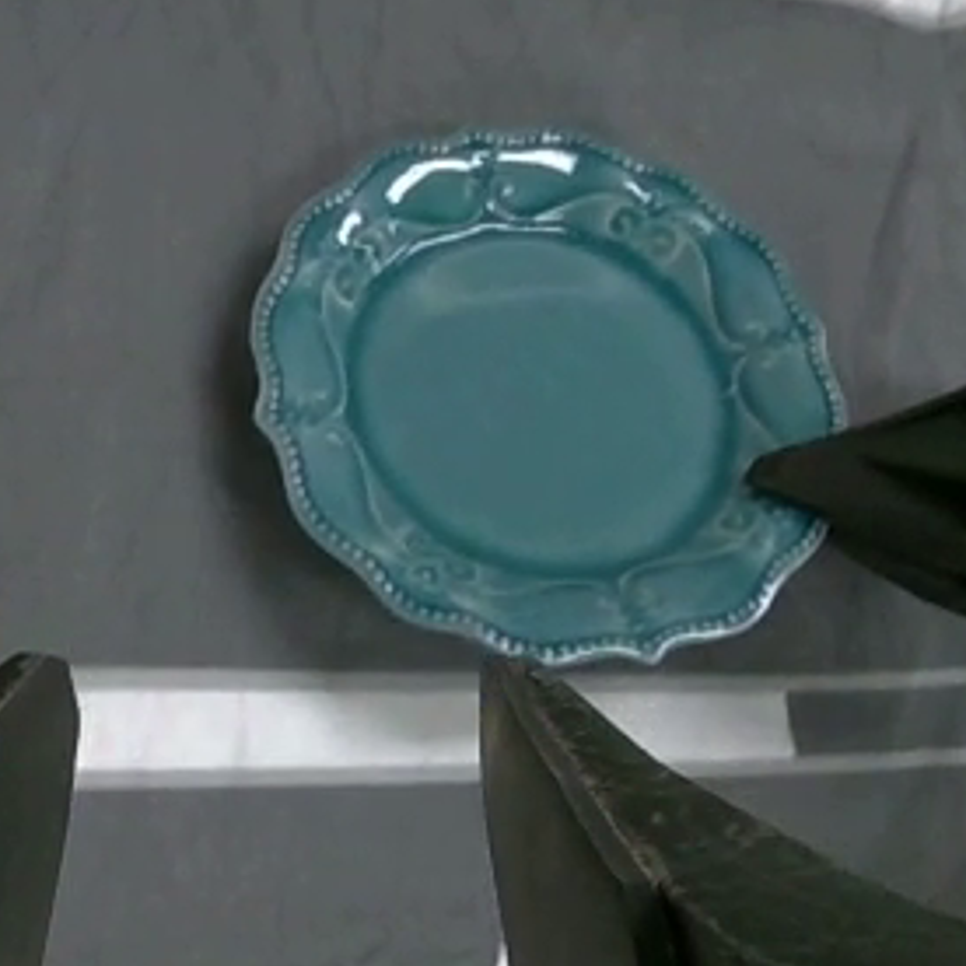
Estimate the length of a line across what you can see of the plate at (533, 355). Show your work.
Actual span ≈ 20.6 cm
Opposite edges: (260, 399), (838, 399)
Span in pixels = 838 − 260 = 578 px
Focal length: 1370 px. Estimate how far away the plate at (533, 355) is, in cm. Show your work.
Depth = focal length × actual span / span in pixels = 1370 × 20.6 / 578 = 48.8 cm
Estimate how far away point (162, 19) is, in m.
0.500
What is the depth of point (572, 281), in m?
0.509
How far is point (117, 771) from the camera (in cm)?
43.4
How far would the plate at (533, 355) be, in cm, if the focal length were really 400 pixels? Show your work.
Depth = focal length × actual span / span in pixels = 400 × 20.6 / 578 = 14.3 cm
